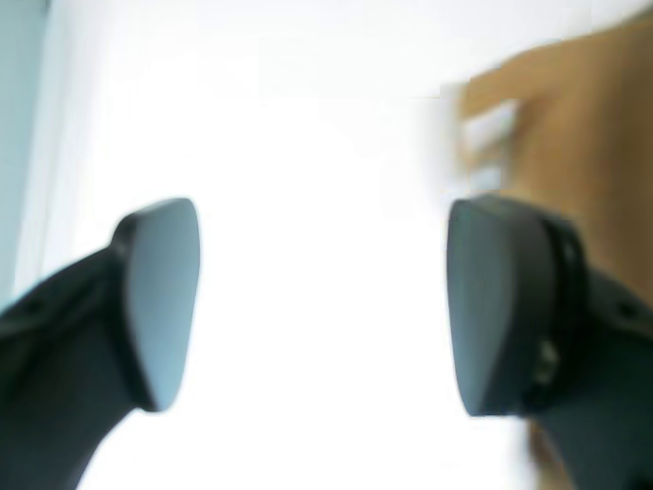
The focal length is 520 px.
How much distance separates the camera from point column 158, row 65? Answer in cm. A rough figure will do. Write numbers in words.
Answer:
Thirty-six centimetres.
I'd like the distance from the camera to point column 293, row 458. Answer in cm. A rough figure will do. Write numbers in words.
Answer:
Twenty-seven centimetres.
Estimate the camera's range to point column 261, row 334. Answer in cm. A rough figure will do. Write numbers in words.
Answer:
Twenty-nine centimetres.
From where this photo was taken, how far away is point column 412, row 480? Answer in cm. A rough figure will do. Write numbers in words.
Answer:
Twenty-two centimetres.
